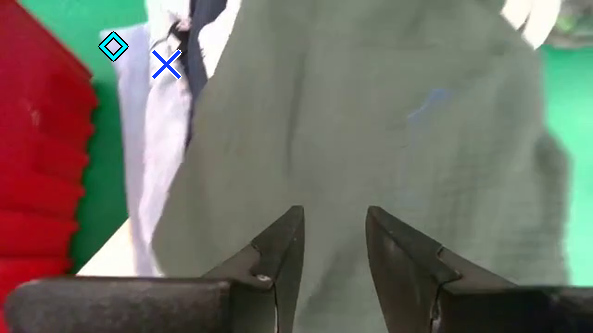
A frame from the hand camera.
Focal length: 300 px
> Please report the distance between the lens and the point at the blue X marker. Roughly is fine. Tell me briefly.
About 27 cm.
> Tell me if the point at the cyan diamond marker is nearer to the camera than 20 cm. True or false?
false
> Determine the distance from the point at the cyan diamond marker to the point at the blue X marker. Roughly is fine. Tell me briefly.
About 6 cm apart.
